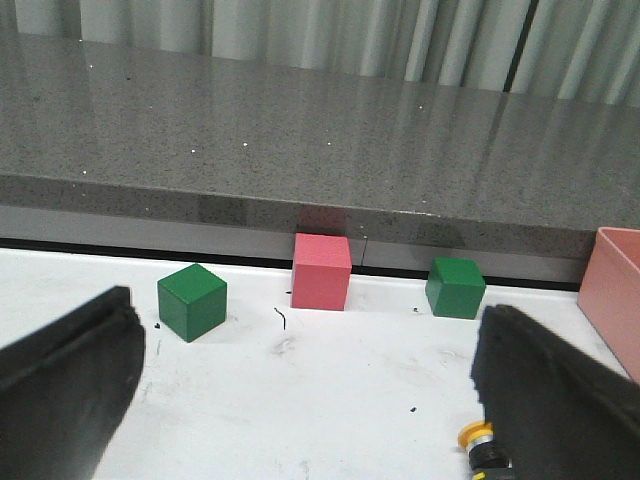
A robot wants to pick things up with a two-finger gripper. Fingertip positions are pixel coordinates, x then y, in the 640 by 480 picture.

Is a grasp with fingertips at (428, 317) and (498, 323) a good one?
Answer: No

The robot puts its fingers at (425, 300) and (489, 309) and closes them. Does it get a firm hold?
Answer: Yes

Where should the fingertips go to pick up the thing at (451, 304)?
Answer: [[418, 290], [488, 299]]

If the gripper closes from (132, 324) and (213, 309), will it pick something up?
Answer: No

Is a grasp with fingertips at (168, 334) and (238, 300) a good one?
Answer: Yes

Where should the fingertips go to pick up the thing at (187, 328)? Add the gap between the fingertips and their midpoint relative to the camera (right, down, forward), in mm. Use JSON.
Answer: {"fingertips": [[153, 301], [232, 305]], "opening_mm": 77, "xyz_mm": [-129, 87, 499]}

